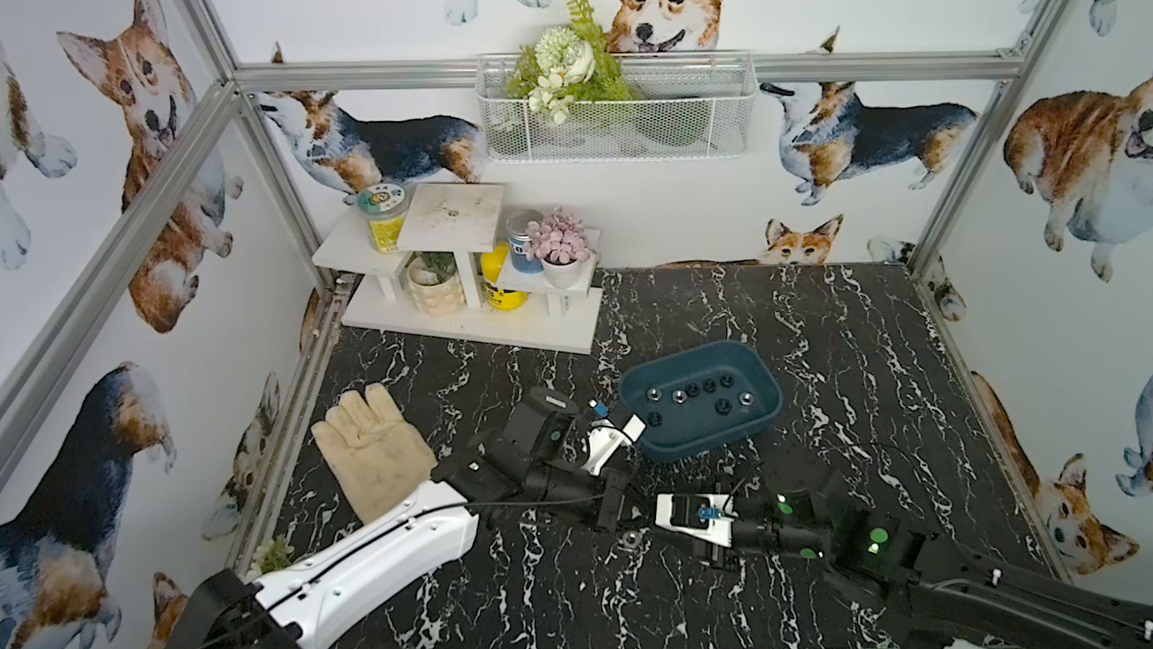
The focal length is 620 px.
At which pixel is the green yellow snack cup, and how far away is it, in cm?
(384, 205), 99.5 cm
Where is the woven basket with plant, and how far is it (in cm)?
(436, 288), 110.6 cm
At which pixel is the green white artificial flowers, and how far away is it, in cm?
(571, 61), 78.8 cm
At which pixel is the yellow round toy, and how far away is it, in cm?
(493, 262), 106.5 cm
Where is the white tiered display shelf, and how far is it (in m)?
(452, 277), 1.108 m
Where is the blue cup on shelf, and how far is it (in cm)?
(517, 221), 98.5 cm
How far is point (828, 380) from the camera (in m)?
1.072
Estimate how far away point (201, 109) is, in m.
0.876
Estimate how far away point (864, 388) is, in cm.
106.6
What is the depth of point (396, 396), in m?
1.062
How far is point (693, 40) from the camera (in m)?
0.936
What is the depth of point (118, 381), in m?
0.716
